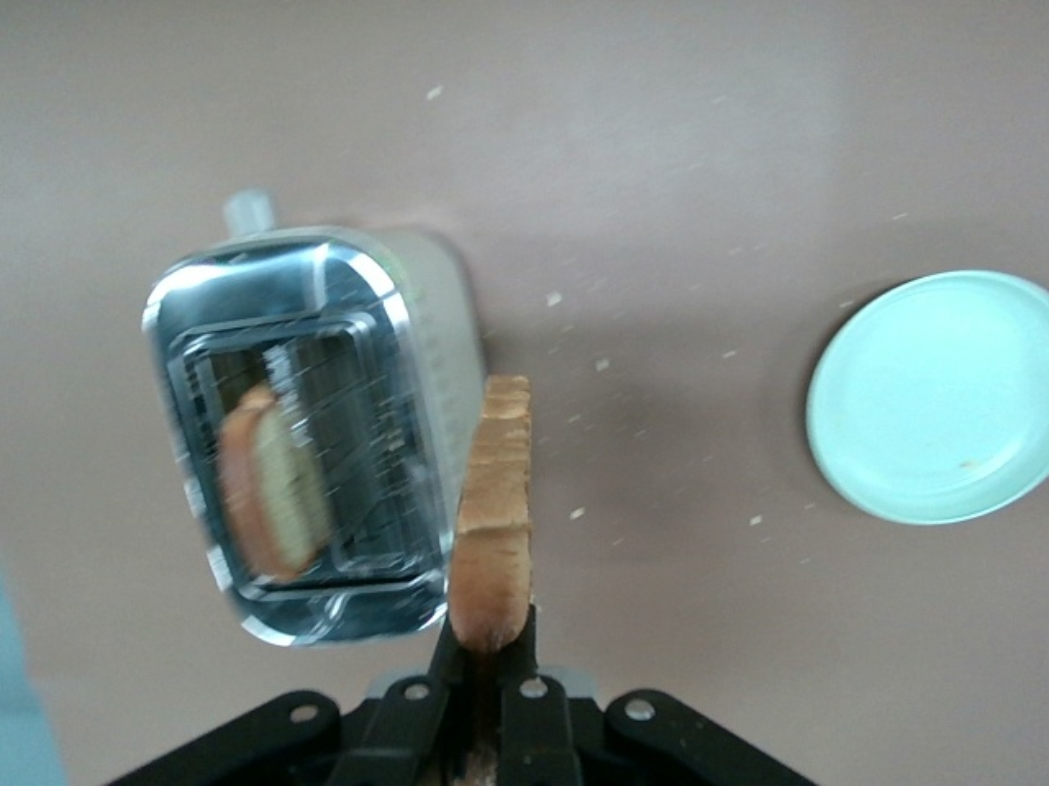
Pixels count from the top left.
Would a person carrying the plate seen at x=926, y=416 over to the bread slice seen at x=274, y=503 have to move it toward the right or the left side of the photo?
Left.
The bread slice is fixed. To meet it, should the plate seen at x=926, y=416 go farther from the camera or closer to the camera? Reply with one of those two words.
Closer.
